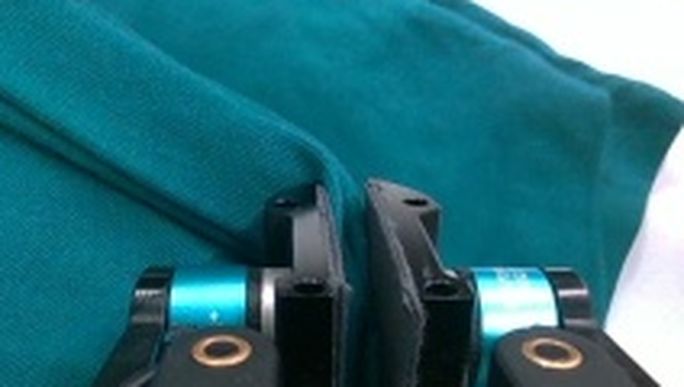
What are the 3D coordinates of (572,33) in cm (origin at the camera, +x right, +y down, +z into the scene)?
(9.1, -6.3, 29.0)

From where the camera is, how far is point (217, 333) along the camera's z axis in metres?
0.08

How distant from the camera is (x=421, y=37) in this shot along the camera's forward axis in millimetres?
249

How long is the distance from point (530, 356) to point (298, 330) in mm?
28

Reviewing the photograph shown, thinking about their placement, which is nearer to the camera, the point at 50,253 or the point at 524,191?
the point at 50,253

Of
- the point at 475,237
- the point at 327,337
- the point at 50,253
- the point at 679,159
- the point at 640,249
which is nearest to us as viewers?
the point at 327,337

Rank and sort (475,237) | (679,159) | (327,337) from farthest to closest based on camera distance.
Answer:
(679,159) → (475,237) → (327,337)

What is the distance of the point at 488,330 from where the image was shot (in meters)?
0.09

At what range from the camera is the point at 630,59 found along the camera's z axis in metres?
0.29

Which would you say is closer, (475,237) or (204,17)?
(475,237)

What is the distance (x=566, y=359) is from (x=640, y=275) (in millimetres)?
161

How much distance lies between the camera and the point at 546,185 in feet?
0.73

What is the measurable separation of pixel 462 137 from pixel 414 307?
148 millimetres

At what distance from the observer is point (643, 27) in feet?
1.01

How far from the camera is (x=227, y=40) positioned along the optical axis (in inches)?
8.90

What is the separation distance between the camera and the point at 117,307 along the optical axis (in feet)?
0.46

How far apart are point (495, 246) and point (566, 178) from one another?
37 millimetres

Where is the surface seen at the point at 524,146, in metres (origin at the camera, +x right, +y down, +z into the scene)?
(0.057, -0.014, 0.229)

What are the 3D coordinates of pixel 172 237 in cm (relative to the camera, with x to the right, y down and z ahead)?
(-3.8, 1.0, 15.5)

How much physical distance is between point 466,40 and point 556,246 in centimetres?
8.3

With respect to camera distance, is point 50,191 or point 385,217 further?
point 50,191

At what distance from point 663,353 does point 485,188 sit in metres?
0.07

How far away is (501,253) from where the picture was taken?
20.6 centimetres
